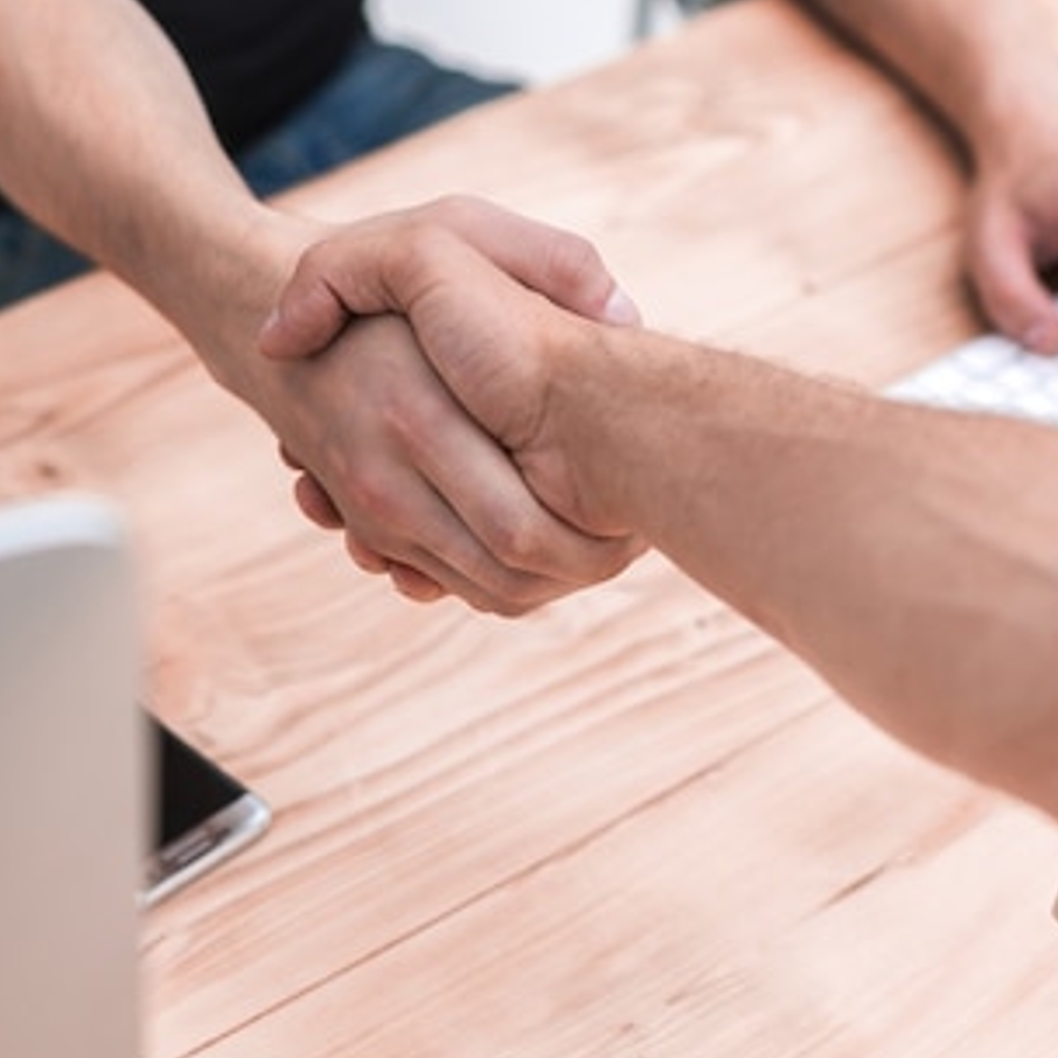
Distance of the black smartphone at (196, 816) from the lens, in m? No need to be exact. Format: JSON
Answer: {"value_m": 1.6}
